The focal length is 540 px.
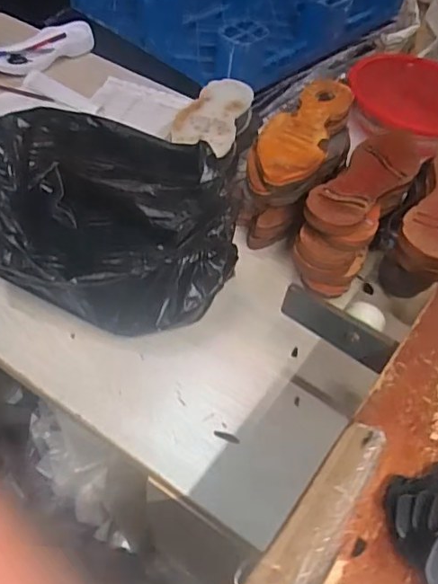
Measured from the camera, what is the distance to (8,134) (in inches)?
26.77

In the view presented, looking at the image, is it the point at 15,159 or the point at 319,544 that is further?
the point at 15,159

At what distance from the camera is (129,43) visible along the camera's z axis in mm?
1290

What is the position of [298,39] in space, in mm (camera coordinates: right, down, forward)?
(215, -699, 1443)

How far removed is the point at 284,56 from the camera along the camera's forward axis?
134.7 centimetres

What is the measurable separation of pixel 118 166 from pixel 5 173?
147 mm

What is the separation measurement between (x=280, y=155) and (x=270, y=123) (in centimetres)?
8.3

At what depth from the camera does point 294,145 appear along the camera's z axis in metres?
0.780

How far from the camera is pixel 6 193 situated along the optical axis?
2.242ft

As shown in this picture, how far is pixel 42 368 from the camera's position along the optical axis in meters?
0.685

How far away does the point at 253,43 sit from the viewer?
3.763 feet

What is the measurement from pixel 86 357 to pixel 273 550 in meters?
0.393

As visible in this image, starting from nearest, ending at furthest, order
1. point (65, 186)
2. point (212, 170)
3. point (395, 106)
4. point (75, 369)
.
1. point (212, 170)
2. point (75, 369)
3. point (65, 186)
4. point (395, 106)

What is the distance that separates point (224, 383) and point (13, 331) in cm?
29.0

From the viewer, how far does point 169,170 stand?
70.8 centimetres

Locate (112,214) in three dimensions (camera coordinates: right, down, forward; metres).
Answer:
(-0.155, -0.116, 0.773)

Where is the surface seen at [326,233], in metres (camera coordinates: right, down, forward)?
(0.146, -0.083, 0.729)

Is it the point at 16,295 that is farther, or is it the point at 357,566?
the point at 16,295

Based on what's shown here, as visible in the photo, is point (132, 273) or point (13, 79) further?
point (13, 79)

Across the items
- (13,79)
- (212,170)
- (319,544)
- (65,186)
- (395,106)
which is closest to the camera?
(319,544)

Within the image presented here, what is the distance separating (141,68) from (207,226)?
2.574 ft

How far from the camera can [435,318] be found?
560 millimetres

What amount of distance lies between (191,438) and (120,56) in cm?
95.5
